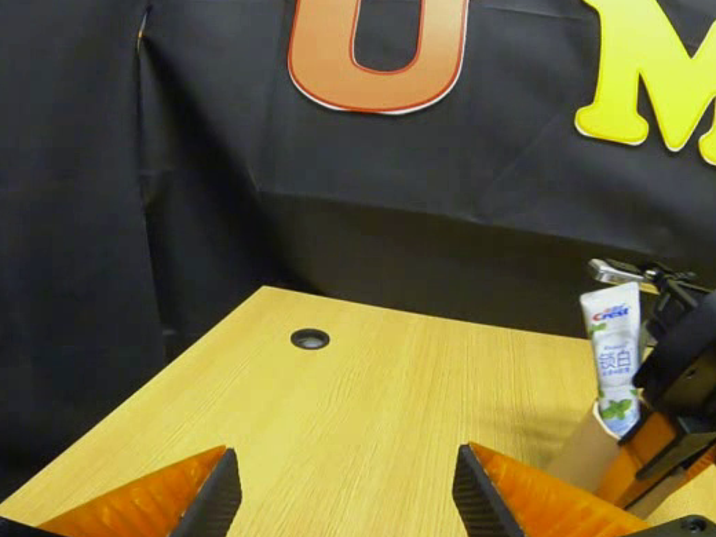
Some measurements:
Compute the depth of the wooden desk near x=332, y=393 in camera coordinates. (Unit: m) Depth: 0.475 meters.
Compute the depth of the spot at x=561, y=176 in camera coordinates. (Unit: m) Depth: 0.572 meters.
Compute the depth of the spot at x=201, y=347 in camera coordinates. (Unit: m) Depth: 0.529 meters.
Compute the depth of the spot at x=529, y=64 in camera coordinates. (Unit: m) Depth: 0.538 meters.
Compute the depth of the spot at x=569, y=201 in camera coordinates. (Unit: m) Depth: 0.578 meters.
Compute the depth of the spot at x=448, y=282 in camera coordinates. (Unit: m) Depth: 0.667 meters.
